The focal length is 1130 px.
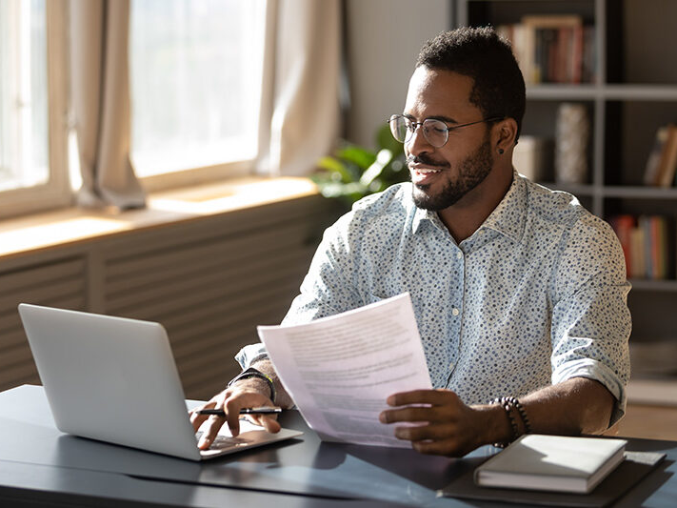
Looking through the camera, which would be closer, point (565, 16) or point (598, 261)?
point (598, 261)

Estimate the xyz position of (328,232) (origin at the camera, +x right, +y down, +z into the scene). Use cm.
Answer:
(-2, -4, 226)

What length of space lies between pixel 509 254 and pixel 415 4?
9.58 ft

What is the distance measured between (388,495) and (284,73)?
3483mm

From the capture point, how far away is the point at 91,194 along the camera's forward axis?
3.75 meters

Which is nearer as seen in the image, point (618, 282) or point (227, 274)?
point (618, 282)

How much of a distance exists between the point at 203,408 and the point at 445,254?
618mm

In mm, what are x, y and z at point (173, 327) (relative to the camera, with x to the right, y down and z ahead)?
(-549, 244, 3765)

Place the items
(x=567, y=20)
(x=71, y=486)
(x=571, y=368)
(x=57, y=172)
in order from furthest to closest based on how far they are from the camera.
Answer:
(x=567, y=20) → (x=57, y=172) → (x=571, y=368) → (x=71, y=486)

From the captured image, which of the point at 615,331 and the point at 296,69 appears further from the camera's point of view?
the point at 296,69

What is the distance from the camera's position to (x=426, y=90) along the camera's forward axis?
6.88 ft

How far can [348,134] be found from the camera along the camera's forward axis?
5.09m

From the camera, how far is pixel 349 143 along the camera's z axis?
5.07 metres

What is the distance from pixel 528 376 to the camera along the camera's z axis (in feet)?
6.93

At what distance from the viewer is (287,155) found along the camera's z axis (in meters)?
4.76

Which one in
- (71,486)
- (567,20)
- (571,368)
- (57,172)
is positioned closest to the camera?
(71,486)

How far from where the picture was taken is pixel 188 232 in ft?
12.4

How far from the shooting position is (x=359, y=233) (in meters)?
2.22

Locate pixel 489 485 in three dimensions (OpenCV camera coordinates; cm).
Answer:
(20, 31, 149)

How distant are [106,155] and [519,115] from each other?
184 cm

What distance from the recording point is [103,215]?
3.69 metres

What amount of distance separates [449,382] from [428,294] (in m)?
0.17

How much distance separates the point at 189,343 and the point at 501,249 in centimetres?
193
